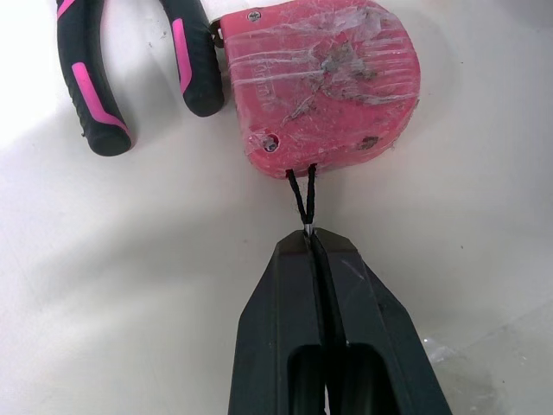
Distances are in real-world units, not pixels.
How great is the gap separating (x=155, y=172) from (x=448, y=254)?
91 millimetres

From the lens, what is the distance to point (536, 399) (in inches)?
3.36

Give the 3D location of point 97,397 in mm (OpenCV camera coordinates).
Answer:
(-51, 52, 94)

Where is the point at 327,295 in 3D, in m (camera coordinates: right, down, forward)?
(0.010, 0.017, 0.068)

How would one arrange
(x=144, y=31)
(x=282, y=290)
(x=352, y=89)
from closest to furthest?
(x=282, y=290) → (x=352, y=89) → (x=144, y=31)

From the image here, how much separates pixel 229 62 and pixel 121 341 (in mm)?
87

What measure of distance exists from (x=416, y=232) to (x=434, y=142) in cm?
2.8

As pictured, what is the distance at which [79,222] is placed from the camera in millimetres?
108

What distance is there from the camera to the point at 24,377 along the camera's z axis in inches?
3.86

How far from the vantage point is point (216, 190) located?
104 millimetres

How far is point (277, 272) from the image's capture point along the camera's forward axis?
7.1 cm

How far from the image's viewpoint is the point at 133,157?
0.363 ft

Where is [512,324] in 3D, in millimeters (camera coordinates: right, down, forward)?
(61, 30, 88)

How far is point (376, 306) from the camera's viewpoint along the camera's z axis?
0.064 m

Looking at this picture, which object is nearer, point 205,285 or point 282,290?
point 282,290

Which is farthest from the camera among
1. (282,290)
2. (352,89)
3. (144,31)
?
(144,31)

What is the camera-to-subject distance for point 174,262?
100mm

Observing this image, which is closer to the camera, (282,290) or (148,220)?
(282,290)

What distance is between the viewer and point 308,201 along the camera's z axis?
0.094m

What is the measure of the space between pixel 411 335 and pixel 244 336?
0.097 ft

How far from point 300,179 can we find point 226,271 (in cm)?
3.4

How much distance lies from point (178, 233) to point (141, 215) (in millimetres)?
14
